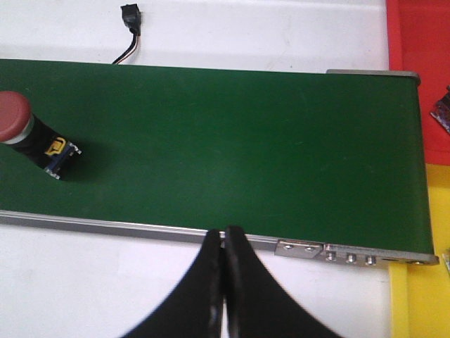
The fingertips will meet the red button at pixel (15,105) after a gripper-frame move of 14.2 cm left, 2.4 cm up and 13.2 cm forward.
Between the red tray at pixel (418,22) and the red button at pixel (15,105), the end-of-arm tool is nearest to the red button.
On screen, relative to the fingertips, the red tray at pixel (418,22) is higher.
